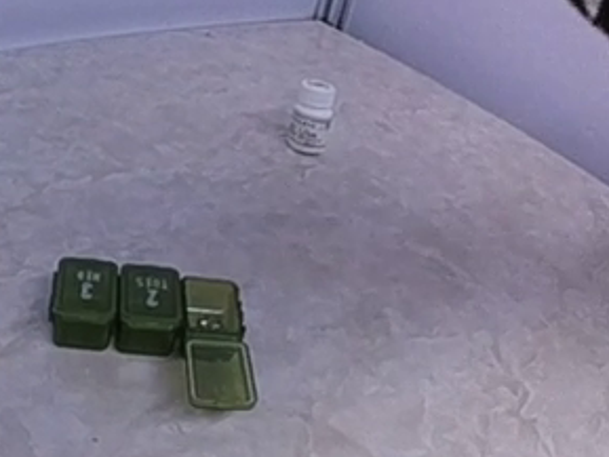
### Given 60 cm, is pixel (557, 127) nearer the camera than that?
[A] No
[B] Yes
A

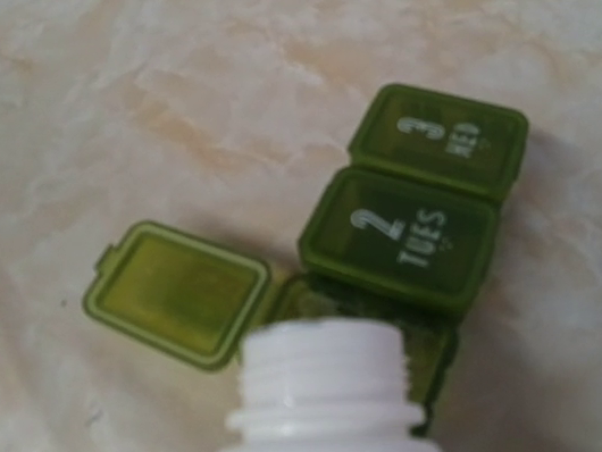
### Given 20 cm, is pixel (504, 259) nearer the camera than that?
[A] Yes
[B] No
A

